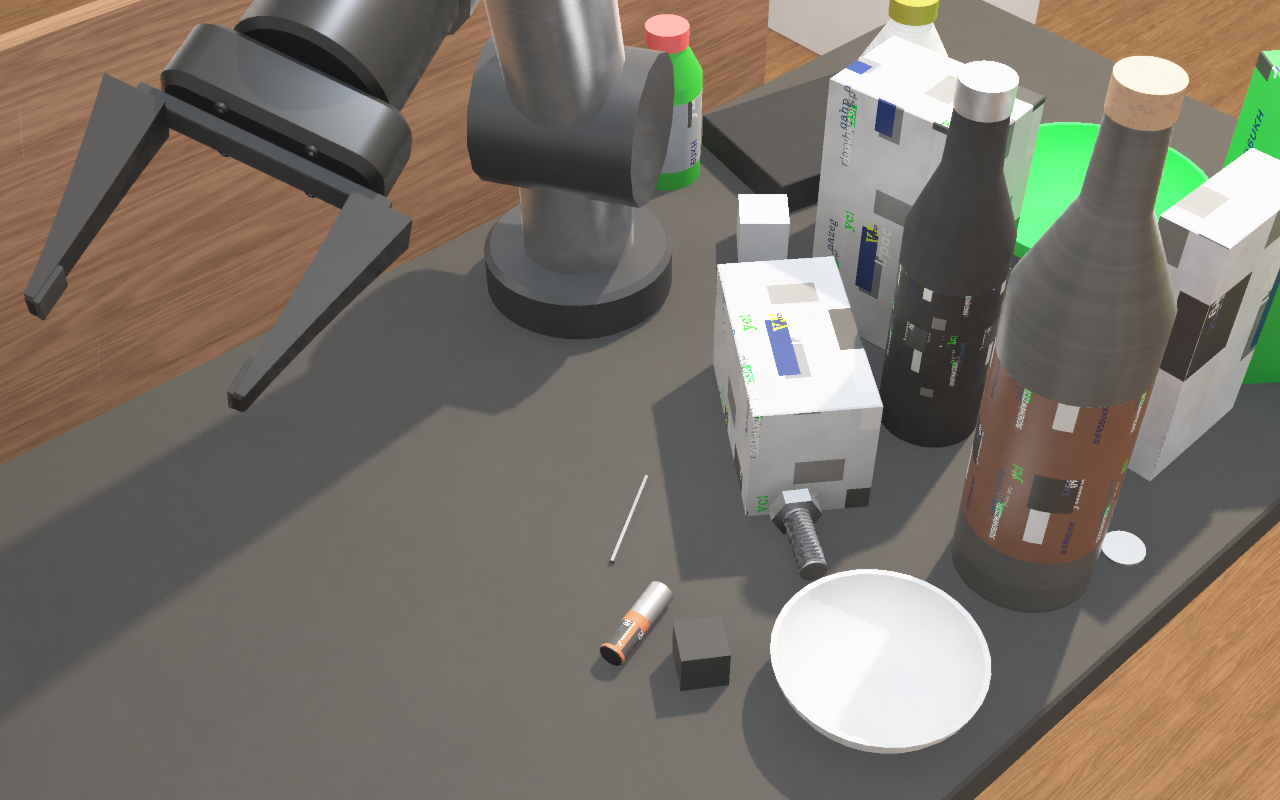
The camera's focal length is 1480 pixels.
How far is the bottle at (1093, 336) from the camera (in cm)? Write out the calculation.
Real span ~ 7.4 cm
Opposite edges: (1002, 307), (1162, 358)
Apparent span = sqrt((1162 - 1002)**2 + (358 - 307)**2) = 168 px
Depth = focal length * real span / apparent span = 1480 * 7.4 / 168 = 65.2 cm
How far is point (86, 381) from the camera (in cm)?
116.1
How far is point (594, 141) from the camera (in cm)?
84.8
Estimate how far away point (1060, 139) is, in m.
1.048
